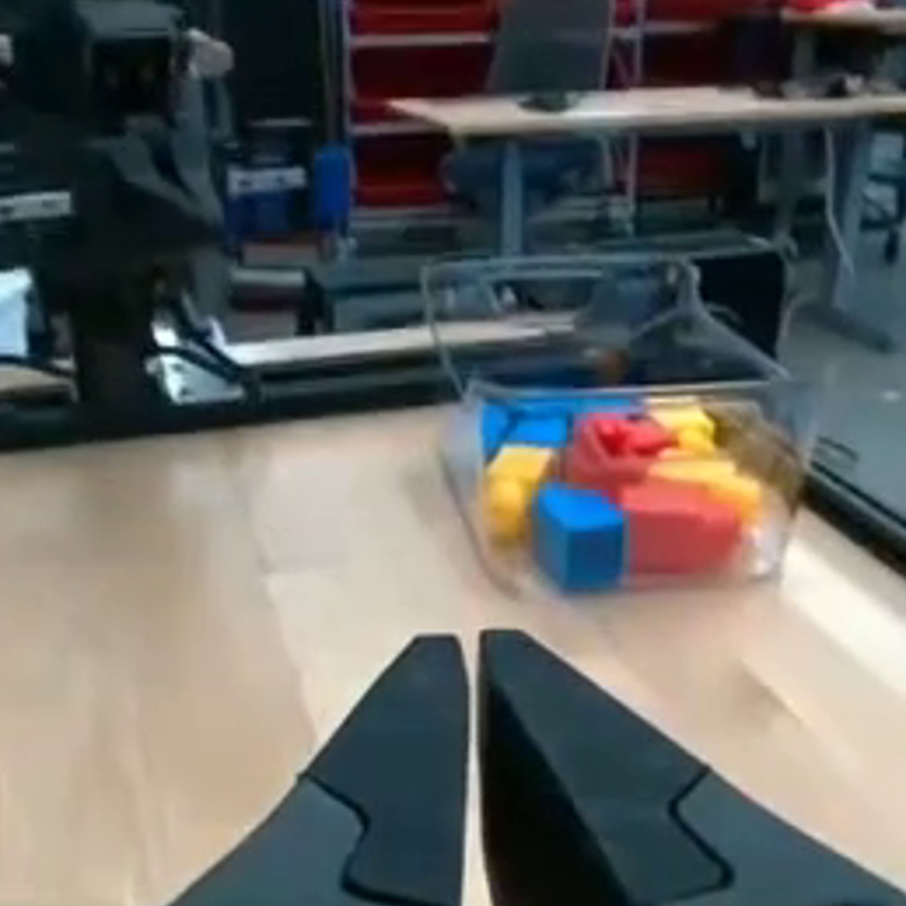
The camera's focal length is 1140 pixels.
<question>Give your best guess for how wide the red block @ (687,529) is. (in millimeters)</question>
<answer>Somewhere near 54 millimeters.</answer>
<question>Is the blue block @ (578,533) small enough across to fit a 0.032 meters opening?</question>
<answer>No.</answer>
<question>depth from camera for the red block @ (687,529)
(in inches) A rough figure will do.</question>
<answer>Depth: 22 inches.</answer>
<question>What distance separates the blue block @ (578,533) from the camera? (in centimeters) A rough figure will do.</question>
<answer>Approximately 54 centimeters.</answer>
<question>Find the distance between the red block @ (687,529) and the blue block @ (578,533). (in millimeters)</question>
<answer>I'd say 56 millimeters.</answer>
